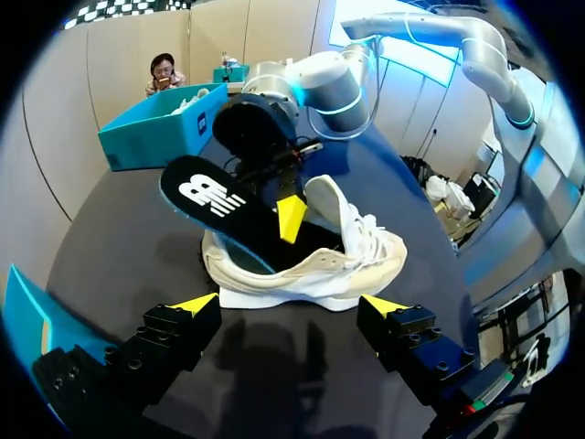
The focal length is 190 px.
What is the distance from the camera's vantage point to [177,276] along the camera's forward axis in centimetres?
24.6

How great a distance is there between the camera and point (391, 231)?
35.4cm

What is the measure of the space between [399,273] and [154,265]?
1.351 feet

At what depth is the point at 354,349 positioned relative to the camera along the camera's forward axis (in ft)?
0.694

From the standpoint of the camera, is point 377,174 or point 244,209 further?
point 377,174

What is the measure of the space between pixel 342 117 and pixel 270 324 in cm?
35.2

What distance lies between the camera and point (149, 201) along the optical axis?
327 mm

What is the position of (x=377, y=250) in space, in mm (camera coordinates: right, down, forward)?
(108, 32, 220)

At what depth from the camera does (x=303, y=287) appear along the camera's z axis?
0.193m

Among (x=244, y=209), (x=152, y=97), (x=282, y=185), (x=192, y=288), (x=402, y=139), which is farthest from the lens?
(x=402, y=139)

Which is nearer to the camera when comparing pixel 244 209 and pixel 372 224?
pixel 244 209

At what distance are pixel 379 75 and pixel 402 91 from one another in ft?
1.010

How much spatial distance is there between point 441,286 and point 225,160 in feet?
1.833

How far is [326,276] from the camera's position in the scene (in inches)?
7.58

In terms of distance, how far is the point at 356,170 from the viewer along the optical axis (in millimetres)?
476

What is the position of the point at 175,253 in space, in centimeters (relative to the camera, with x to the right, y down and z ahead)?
(-18.5, 4.7, 26.8)

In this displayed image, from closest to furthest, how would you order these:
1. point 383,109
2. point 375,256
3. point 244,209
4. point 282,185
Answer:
point 244,209, point 282,185, point 375,256, point 383,109

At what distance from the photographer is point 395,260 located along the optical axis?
0.238 m

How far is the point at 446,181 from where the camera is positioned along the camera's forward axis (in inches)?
69.59

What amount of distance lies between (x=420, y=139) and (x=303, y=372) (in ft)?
8.493

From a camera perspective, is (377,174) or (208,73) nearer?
(377,174)

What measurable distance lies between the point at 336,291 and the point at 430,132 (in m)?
2.523

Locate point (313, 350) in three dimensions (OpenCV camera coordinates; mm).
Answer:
(30, 162, 209)
